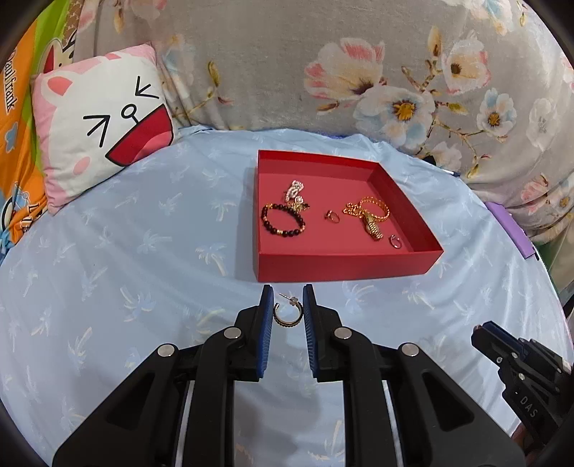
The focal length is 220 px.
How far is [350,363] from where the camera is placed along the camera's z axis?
6.2 cm

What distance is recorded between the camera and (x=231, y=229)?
289mm

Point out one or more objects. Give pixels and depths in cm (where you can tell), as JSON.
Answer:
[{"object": "red tray", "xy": [344, 268], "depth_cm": 23.2}, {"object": "small ring", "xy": [331, 216]}, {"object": "dark hoop earring", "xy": [288, 316]}, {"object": "cartoon cat pillow", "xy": [104, 122]}, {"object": "dark bead bracelet", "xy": [282, 220]}, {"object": "floral grey blanket", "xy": [323, 65], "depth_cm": 38.5}]

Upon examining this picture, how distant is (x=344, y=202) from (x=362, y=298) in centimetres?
18.4

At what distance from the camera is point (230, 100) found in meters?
0.467

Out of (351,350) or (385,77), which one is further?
(385,77)

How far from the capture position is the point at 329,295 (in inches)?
9.29

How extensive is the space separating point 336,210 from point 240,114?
14.46 inches

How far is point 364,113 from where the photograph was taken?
0.476m

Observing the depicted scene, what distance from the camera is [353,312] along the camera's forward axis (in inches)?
8.75

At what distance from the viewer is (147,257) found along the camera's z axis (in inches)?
9.17

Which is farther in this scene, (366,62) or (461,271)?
(366,62)

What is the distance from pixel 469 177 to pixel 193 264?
782 millimetres

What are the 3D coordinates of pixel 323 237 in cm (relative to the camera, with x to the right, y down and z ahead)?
(5.0, 0.5, 30.2)

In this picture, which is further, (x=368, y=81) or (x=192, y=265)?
(x=368, y=81)

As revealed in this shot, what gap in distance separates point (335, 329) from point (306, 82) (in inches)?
20.51

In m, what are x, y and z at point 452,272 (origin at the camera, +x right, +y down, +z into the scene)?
(0.268, 0.064, 0.280)

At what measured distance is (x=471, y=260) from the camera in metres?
0.304
